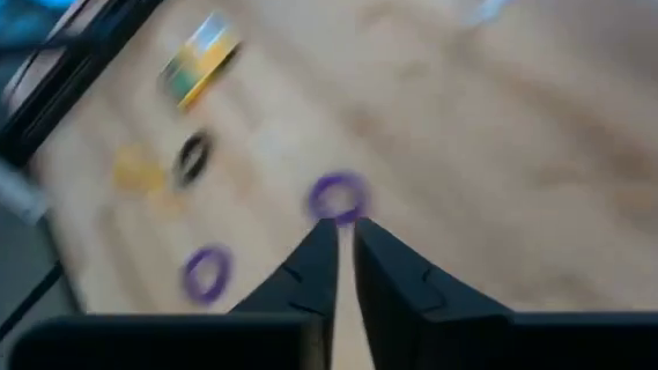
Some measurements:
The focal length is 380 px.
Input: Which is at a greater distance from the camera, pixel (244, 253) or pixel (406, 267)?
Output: Pixel (244, 253)
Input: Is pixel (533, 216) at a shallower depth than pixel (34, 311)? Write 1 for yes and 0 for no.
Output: 1
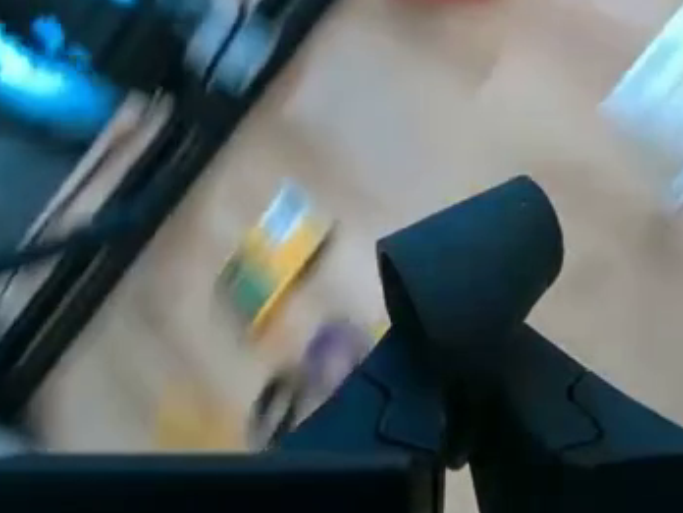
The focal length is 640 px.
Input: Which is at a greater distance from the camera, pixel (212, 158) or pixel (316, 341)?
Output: Pixel (212, 158)
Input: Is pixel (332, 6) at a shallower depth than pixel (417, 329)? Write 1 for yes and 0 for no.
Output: 0
